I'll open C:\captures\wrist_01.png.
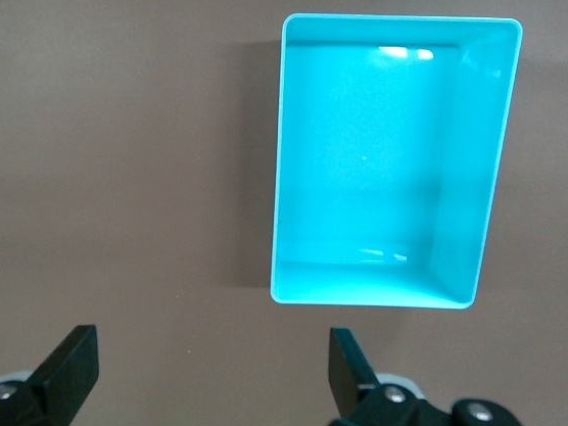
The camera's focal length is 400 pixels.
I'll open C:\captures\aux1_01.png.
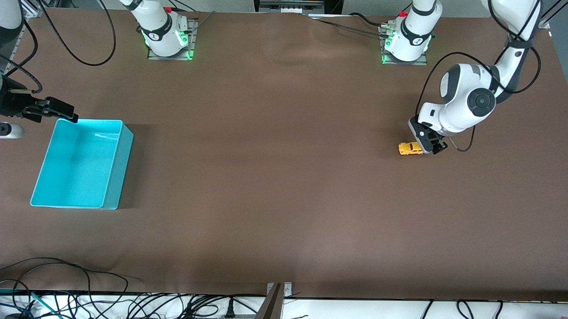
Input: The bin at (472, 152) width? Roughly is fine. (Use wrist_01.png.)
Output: 10 inches
